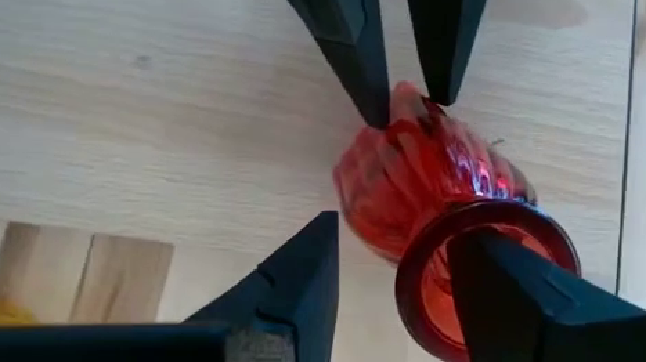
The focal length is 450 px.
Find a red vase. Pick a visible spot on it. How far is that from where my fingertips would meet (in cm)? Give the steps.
Where the fingertips would meet: at (393, 230), depth ≈ 10.9 cm
Red vase: at (429, 187), depth ≈ 13.1 cm
Ahead = object depth − fingertip depth = 13.1 − 10.9 = 2.2 cm
Right of the fingertips ≈ 1.3 cm
Down from the fingertips ≈ -0.9 cm
Distance = √(ahead² + right² + down²) = √(2.2² + 1.3² + (-0.9)²) = 2.7 cm
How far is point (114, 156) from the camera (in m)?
0.203
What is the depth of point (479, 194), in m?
0.125
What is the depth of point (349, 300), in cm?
24.7
